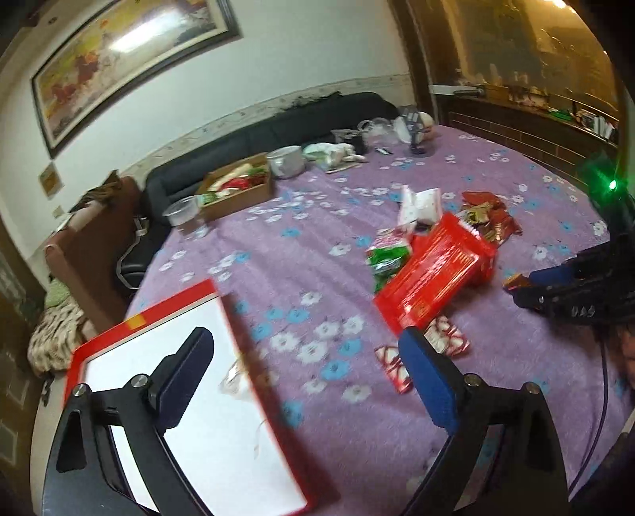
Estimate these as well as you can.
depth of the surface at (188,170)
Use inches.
Around 54.2 inches.
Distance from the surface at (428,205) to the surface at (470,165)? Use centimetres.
Around 20.6 centimetres.
